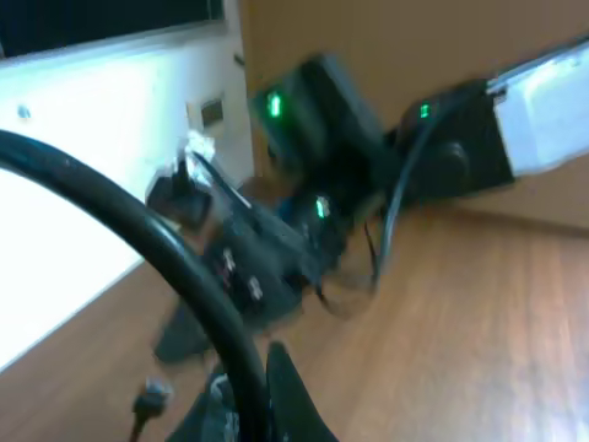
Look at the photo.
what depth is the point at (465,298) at 65.8 cm
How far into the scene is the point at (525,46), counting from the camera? 72.4 cm
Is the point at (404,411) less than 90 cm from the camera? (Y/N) Y
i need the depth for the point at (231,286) 22.5 cm
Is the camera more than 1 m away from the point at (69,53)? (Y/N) N
